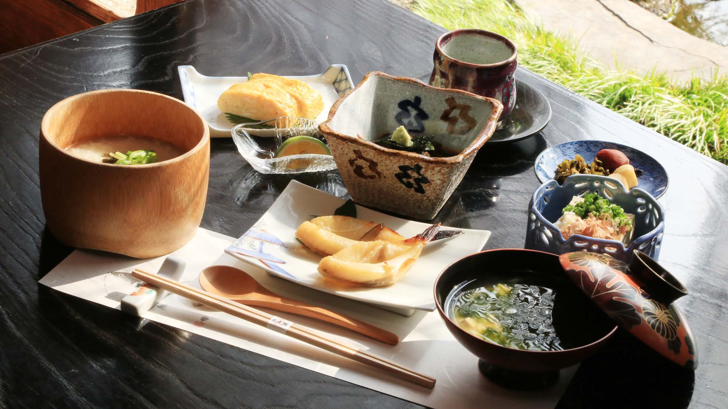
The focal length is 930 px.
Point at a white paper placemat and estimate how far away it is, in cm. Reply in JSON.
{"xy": [265, 341], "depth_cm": 61.3}
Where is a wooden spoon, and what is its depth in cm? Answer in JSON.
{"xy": [272, 300], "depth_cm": 63.1}
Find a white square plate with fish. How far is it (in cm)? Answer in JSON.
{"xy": [303, 261], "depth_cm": 66.5}
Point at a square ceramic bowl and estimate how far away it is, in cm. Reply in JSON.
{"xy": [404, 167], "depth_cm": 71.0}
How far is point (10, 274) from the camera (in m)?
0.638
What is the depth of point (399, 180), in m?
0.722
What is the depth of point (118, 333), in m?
0.608
